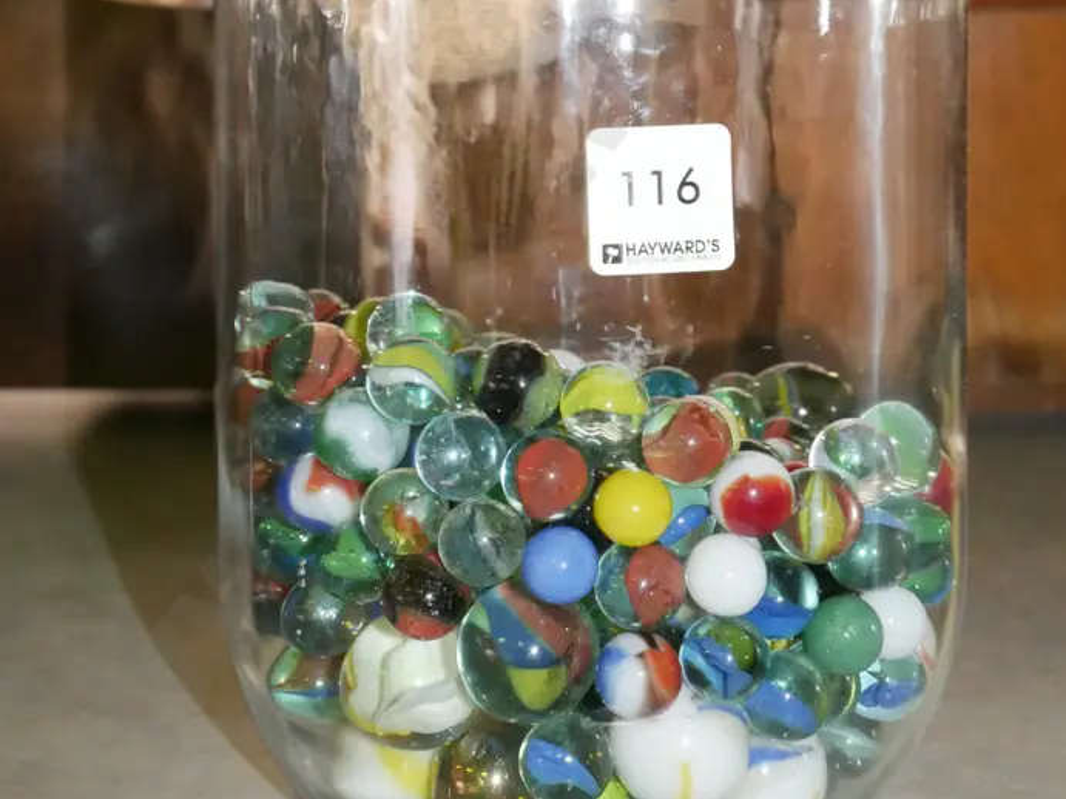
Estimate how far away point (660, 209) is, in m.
0.407
